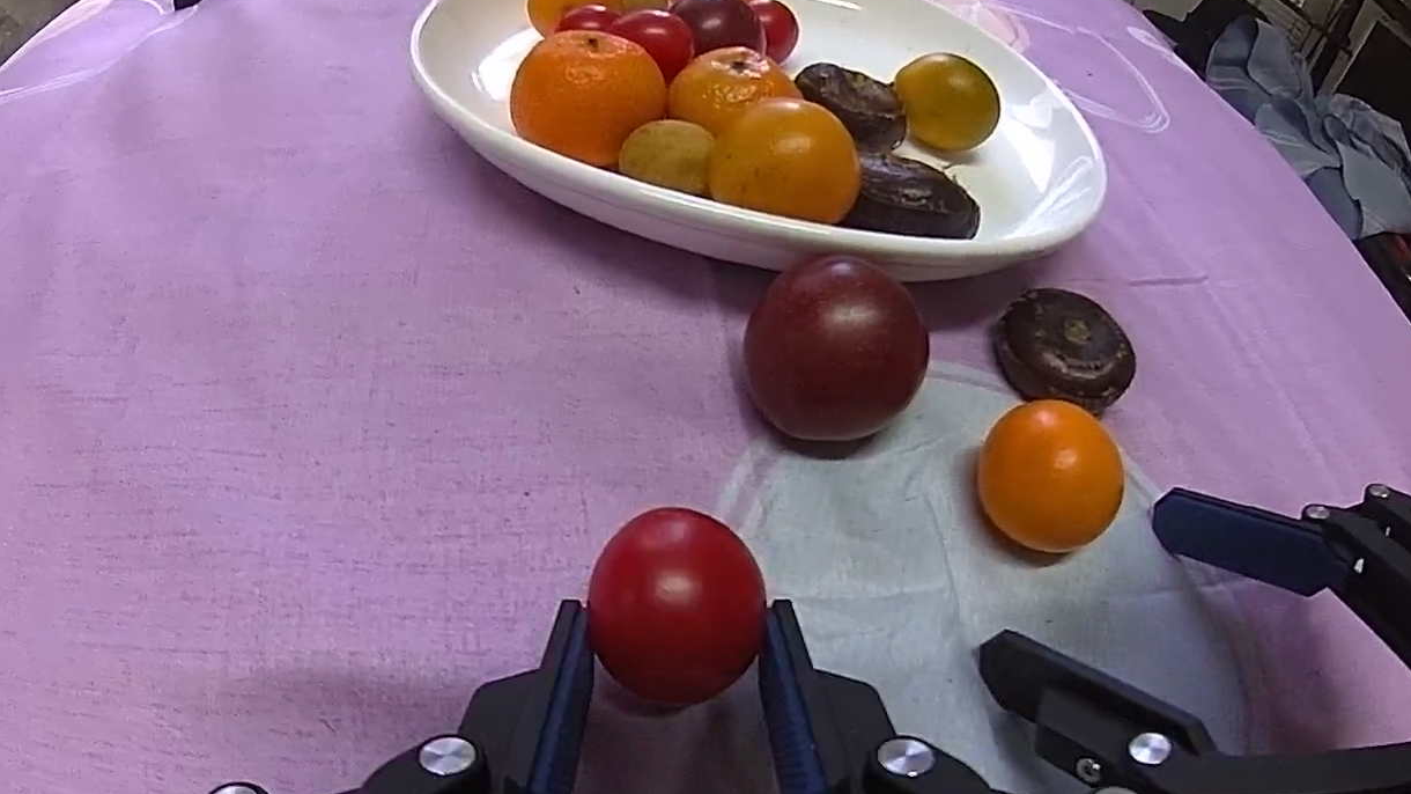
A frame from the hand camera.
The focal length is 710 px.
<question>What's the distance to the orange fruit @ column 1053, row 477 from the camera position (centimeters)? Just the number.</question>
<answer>13.7</answer>
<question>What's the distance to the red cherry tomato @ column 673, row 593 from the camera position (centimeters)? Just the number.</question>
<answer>10.5</answer>
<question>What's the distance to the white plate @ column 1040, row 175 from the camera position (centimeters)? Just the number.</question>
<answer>22.8</answer>
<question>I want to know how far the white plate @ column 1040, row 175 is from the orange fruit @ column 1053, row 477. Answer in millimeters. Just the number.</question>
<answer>153</answer>
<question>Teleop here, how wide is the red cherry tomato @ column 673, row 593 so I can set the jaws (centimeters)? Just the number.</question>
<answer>2.8</answer>
